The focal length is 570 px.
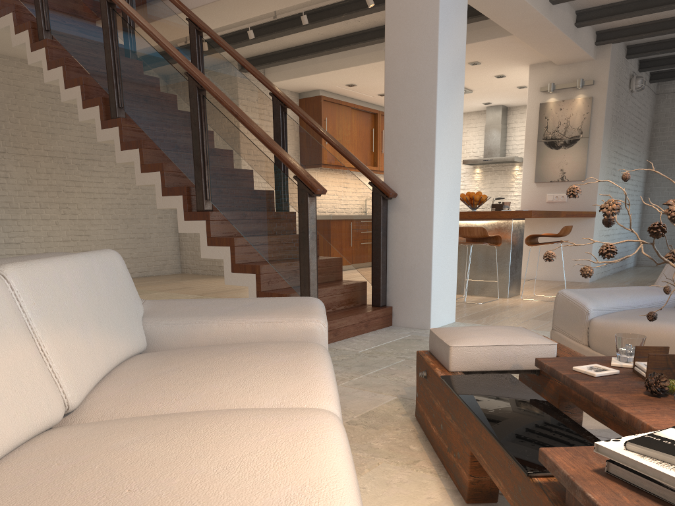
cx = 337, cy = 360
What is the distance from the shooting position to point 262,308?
2.33m

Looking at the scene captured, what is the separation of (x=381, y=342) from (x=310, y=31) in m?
4.79

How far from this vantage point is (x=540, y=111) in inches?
299

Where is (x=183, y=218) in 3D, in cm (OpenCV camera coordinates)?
(-120, -111, 448)

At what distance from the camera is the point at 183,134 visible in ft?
14.3

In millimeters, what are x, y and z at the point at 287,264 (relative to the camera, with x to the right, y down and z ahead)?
(-347, -666, 4004)

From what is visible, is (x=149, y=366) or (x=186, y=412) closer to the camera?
(x=186, y=412)

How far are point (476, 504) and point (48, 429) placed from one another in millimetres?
1206

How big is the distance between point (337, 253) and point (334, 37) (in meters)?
3.29

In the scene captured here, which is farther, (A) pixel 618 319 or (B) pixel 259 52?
(B) pixel 259 52

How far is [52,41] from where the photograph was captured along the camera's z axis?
514 centimetres

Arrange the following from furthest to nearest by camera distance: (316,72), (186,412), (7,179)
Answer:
1. (316,72)
2. (7,179)
3. (186,412)

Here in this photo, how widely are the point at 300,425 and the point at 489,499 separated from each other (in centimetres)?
83

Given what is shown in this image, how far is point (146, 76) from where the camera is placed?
4491 mm

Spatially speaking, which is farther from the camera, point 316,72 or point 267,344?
point 316,72

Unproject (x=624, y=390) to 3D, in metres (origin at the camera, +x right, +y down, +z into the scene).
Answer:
(0.79, 0.08, 1.58)

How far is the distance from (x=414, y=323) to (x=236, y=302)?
7.90ft

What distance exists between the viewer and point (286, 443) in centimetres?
109

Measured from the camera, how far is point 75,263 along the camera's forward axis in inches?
68.4

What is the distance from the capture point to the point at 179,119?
14.3 feet

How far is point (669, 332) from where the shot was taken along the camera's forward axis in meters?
2.28

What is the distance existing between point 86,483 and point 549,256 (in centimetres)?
117

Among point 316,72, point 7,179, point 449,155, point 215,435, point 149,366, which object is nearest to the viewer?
point 215,435
